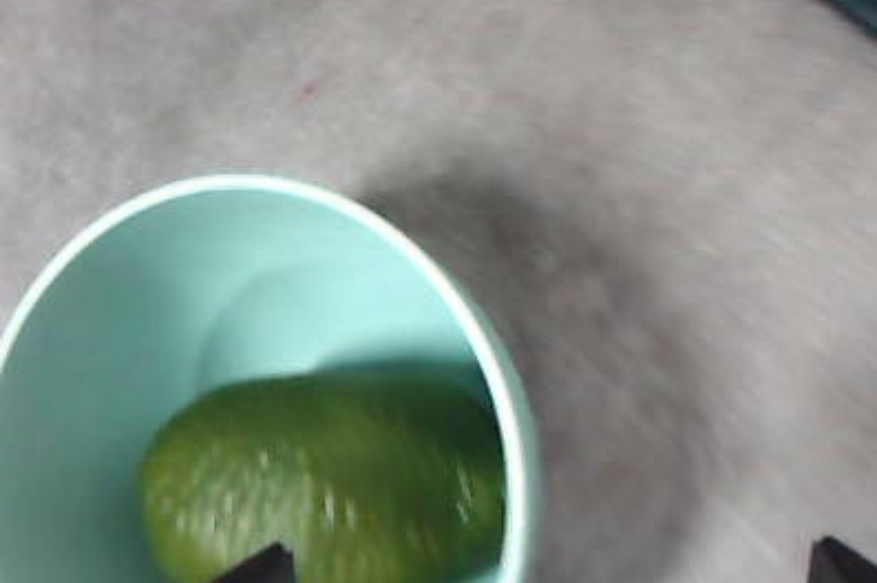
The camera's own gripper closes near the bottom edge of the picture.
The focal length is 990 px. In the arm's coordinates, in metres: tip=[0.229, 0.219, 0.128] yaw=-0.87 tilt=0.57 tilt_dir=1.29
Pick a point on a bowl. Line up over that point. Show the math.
Bowl: at (91, 305)
Spot straight below the gripper: (703, 512)
Offset right in the image ~ -0.122 m
Offset up in the image ~ 0.043 m
Image right, in the arm's axes = (cos(yaw), sin(yaw)) = (cos(-0.87), sin(-0.87)) = (0.645, -0.764)
Image up, in the arm's axes = (-sin(yaw), cos(yaw)) = (0.764, 0.645)
Move = offset right * image right + offset up * image up = -0.122 * (0.645, -0.764) + 0.043 * (0.764, 0.645) = (-0.046, 0.121) m
New position = tip + move = (0.229, 0.219) + (-0.046, 0.121) = (0.183, 0.340) m
Distance to move = sqrt((-0.046)**2 + 0.121**2) = 0.129 m
Already lined up (within 0.02 m)? 0.129 >= 0.02, so no
